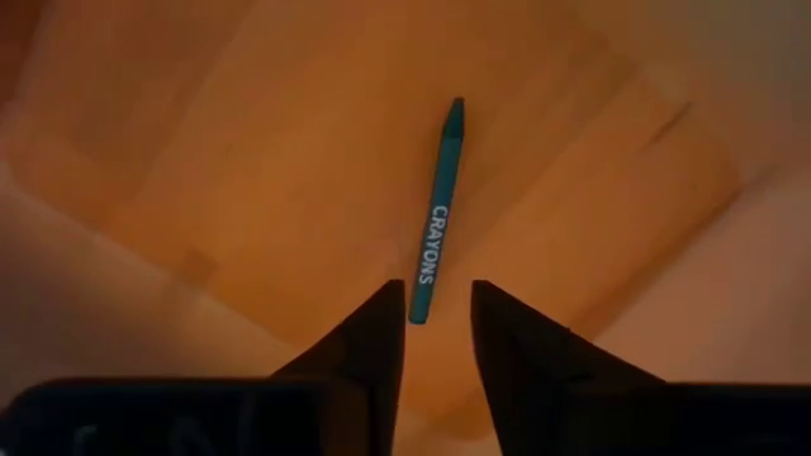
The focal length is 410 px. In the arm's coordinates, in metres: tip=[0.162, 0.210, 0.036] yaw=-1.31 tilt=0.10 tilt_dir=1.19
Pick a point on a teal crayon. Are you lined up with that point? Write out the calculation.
Teal crayon: at (437, 219)
Where the gripper would land: (445, 247)
Error right in the image ≈ -0.002 m
Error up in the image ≈ 0.011 m
Image right, in the arm's axes = (cos(yaw), sin(yaw)) = (cos(-1.31), sin(-1.31)) = (0.258, -0.966)
Image up, in the arm's axes = (-sin(yaw), cos(yaw)) = (0.966, 0.258)
Move = error right · image right + error up · image up = -0.002 · (0.258, -0.966) + 0.011 · (0.966, 0.258) = (0.010, 0.005) m
New position = tip + move = (0.162, 0.210) + (0.010, 0.005) = (0.172, 0.215) m
Distance to move = √(0.010² + 0.005²) = 0.011 m
Lined up (within 0.02 m)? 0.011 < 0.02, so yes
